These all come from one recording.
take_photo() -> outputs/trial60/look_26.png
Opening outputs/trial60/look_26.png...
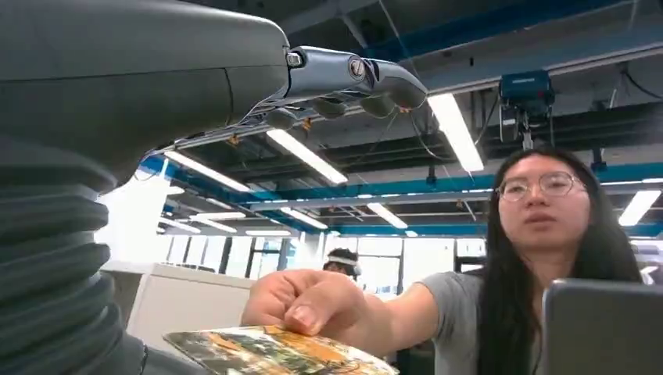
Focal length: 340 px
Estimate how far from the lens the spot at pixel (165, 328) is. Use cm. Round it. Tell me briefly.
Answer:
Estimated at 45 centimeters.
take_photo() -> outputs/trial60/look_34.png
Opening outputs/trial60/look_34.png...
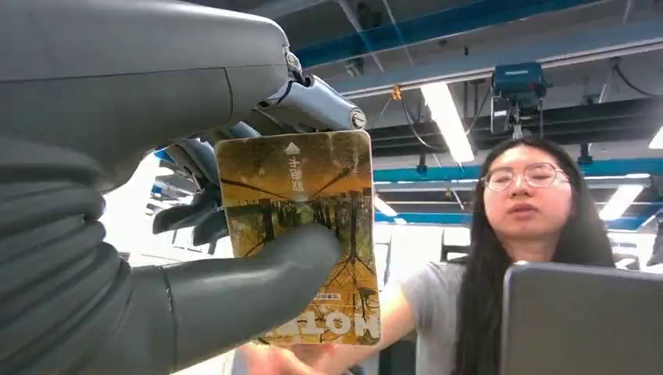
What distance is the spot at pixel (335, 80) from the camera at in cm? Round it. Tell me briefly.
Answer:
About 312 centimeters.
